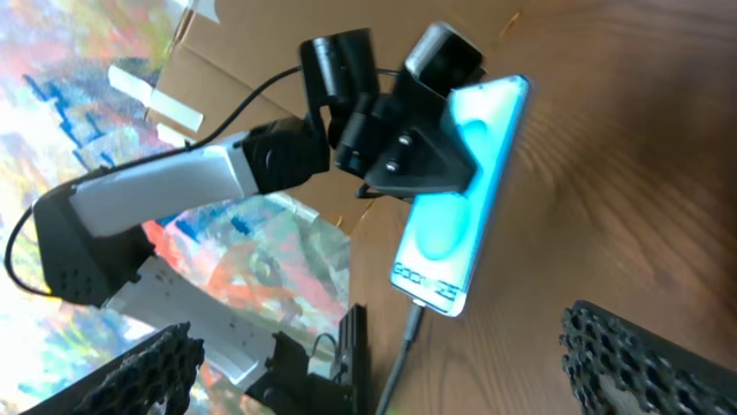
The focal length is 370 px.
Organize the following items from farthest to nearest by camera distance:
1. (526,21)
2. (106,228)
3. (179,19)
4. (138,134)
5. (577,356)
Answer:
1. (138,134)
2. (179,19)
3. (526,21)
4. (106,228)
5. (577,356)

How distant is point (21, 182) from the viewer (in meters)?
0.971

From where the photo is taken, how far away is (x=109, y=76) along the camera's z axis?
86.5cm

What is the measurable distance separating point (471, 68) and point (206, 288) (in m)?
1.107

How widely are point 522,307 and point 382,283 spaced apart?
1.136ft

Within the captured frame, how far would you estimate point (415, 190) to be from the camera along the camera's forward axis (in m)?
0.252

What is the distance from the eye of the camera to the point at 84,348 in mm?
1285

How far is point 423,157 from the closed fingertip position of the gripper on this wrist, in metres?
0.175

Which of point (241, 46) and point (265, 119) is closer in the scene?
point (241, 46)

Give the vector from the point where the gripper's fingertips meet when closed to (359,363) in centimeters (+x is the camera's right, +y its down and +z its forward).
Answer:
(-0.8, 21.4, 49.2)

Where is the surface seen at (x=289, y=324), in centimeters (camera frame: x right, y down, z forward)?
(-24.6, 38.8, 121.8)

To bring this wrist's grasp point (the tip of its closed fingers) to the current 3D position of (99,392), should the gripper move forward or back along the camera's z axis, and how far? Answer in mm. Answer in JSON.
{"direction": "back", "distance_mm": 30}

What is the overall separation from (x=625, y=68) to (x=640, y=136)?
0.390 ft

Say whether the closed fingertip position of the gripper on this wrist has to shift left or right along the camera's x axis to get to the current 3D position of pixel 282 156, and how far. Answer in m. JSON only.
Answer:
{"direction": "left", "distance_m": 0.076}

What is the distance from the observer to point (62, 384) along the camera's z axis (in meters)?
1.360

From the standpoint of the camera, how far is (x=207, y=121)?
902mm

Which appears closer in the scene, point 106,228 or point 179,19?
point 106,228

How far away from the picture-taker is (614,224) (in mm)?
337

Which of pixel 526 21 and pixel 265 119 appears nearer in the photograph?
pixel 526 21

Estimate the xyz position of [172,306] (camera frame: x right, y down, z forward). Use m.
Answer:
(-0.217, 0.113, 0.418)

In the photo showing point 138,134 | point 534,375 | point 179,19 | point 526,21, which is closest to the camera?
point 534,375

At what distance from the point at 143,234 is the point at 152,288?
6.8 centimetres

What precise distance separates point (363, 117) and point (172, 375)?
0.218 meters

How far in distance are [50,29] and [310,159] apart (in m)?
0.873

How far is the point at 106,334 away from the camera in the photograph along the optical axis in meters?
1.260

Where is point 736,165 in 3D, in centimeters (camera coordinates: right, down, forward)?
(27.6, -3.0, 27.6)

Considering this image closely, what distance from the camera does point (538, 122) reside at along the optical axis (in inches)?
20.76
